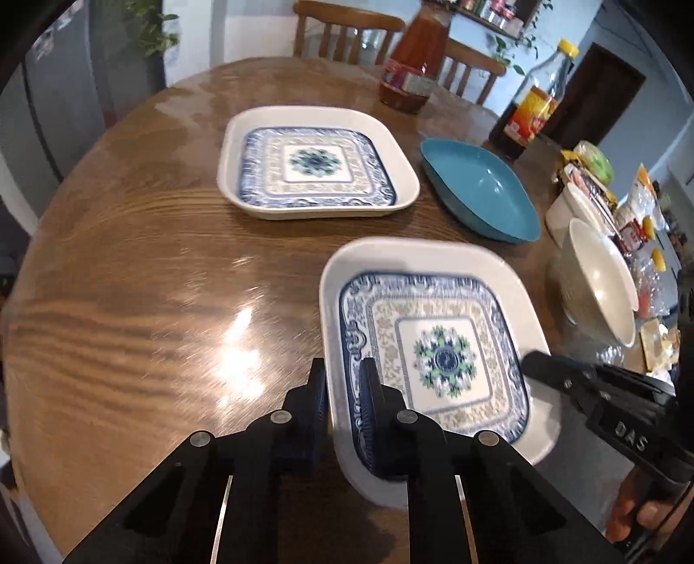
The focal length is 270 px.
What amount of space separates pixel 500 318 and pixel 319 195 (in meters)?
0.158

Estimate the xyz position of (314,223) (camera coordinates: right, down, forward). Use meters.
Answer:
(-0.020, -0.049, 0.176)

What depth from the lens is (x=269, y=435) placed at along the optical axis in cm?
6.7

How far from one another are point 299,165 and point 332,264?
0.102 meters

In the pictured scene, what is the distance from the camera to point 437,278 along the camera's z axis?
0.556 ft

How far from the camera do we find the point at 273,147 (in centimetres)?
19.8

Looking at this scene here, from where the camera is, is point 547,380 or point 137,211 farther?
point 137,211

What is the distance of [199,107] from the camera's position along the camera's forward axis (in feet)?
0.728

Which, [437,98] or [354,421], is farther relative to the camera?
[437,98]

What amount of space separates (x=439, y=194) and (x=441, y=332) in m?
0.122

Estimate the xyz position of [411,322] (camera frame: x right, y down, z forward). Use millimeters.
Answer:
(39, 15, 152)

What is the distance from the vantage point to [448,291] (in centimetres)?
16.7

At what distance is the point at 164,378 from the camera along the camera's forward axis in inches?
4.45

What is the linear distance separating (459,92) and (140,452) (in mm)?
1416

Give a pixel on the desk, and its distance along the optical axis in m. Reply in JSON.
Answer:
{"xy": [130, 282], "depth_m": 0.128}

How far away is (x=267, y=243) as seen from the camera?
0.162m

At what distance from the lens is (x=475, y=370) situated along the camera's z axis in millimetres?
147

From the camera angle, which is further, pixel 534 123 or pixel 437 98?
pixel 437 98
